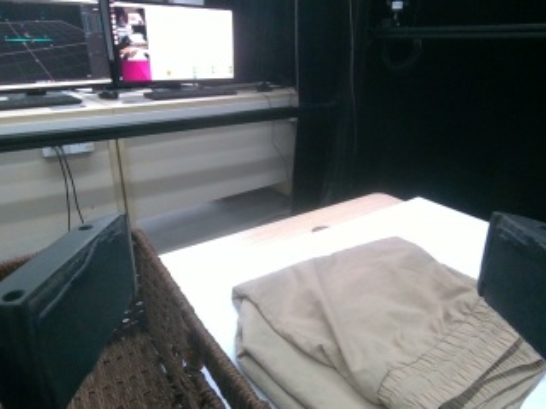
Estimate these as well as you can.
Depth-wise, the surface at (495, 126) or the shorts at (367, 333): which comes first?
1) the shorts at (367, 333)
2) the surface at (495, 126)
1
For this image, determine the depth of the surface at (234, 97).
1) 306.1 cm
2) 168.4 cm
2
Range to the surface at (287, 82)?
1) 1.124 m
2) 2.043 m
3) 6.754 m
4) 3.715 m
2
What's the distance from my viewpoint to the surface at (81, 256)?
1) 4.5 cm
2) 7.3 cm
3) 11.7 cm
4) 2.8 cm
2
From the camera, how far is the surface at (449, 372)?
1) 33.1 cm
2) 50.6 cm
1
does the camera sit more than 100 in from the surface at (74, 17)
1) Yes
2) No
2
